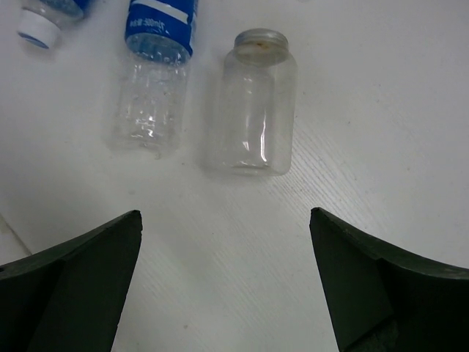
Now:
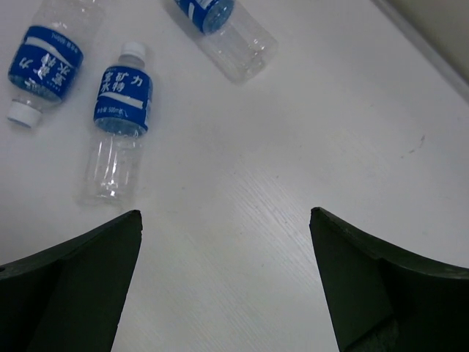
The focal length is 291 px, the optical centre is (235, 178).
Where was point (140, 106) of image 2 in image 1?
[184, 20]
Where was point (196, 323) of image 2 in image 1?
[245, 289]
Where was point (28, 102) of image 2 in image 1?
[43, 11]
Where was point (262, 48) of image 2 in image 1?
out of view
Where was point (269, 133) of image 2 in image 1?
[343, 65]
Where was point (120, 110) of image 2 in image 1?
[159, 23]
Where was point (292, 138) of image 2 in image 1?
[373, 73]
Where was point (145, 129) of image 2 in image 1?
[189, 53]
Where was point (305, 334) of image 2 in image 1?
hidden
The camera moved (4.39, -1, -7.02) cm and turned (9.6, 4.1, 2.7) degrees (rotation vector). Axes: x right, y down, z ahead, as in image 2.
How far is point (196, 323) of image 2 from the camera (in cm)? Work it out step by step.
In image 1: (245, 289)
Lens distortion: small
Corrected for the turn = (245, 289) rotated by (-9.6, -4.1, -2.7) degrees = (231, 349)
Shift in x = 231 - 196 = 35 px
Pixels from centre = 231 - 235 = -4 px
Depth = (focal length * move right - pixels from centre * move ahead) / shift = (291 * 4.39 - (-4) * (-7.02)) / 35 = (1277.49 - 28.08) / 35 = 1249.41 / 35 = 35.7 cm
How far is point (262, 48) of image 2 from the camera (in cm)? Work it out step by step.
In image 1: out of view, so can't triangulate
Estimated depth: about 42.9 cm
